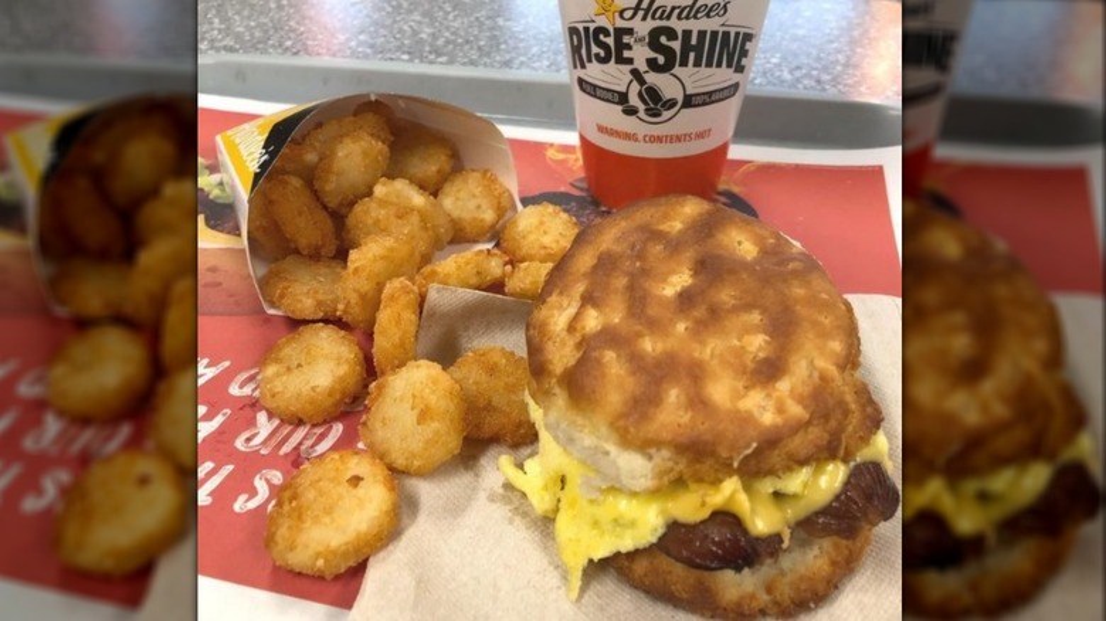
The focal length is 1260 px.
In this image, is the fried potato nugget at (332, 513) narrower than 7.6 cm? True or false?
true
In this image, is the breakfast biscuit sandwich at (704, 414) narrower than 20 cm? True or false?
true
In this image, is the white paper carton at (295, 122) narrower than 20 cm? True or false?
true
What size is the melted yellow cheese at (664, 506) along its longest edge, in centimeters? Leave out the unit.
9.4
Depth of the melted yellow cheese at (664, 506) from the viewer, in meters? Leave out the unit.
0.328
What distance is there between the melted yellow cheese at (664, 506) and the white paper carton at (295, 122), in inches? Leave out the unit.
7.3
